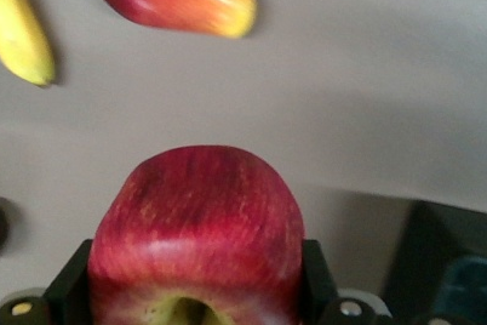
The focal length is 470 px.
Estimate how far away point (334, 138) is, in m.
0.392
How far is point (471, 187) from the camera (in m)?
0.396
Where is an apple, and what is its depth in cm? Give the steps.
Position in the image: (194, 263)
Edge pixels: (89, 264), (301, 264)
Size in the image = 301 - 89 = 212 px
Real size: about 6.2 cm
Depth = focal length * real size / size in the image = 470 * 6.2 / 212 = 13.7 cm
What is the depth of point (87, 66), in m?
0.389
